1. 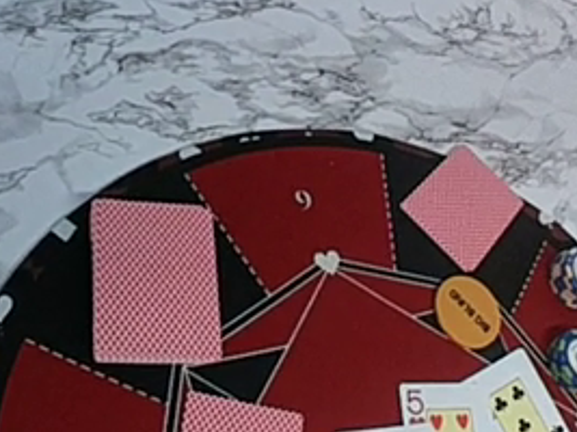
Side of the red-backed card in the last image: left.
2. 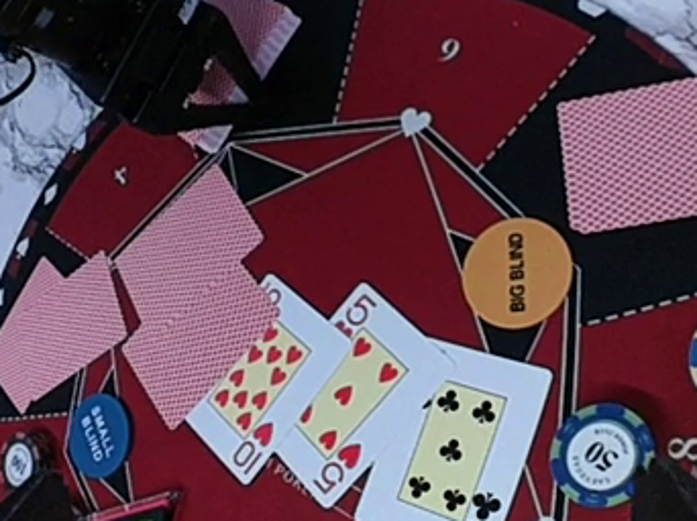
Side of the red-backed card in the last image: right.
